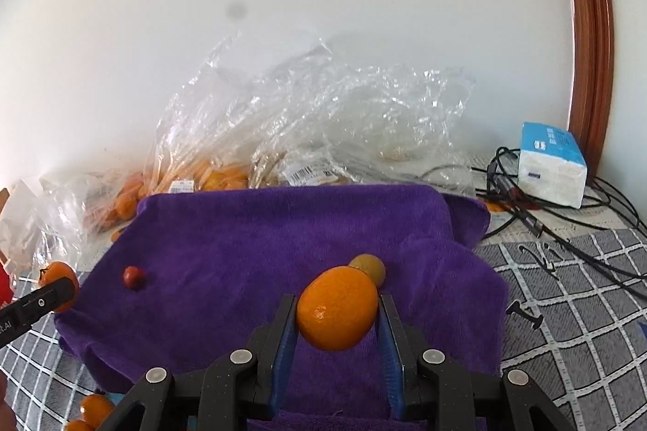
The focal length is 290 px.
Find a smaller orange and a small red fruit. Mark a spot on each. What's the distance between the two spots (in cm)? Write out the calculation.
Smaller orange: pixel (337, 308), depth ≈ 10.1 cm
Small red fruit: pixel (135, 277), depth ≈ 22.3 cm
Offset in the image plane ≈ 19.6 cm
Depth offset = 22.3 − 10.1 = 12.2 cm
Straight-line distance = √(offset in the image plane² + depth offset²) = √(19.6² + 12.2²) = 23.1 cm
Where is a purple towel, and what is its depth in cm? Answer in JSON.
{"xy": [219, 258], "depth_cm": 25.5}
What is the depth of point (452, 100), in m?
0.295
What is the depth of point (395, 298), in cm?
19.8
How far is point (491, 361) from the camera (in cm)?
13.0
